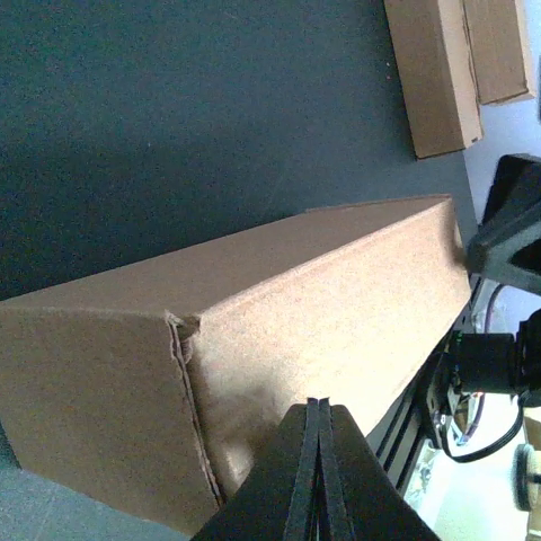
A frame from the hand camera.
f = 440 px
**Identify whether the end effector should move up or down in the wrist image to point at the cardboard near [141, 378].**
up

